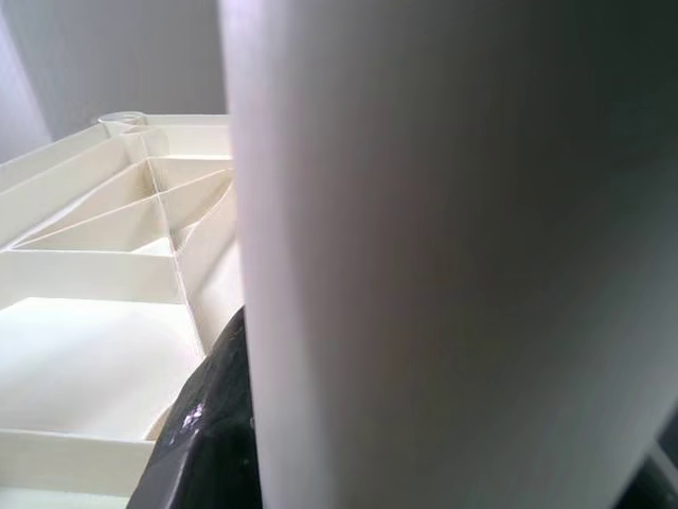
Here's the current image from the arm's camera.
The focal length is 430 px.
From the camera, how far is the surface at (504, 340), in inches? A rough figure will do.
around 3 in
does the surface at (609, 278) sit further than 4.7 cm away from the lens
yes
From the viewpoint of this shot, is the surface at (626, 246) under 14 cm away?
yes
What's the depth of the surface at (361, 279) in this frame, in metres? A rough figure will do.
around 0.07 m
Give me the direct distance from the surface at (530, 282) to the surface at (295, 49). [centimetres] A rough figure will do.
around 5 cm
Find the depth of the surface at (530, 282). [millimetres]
around 65 mm
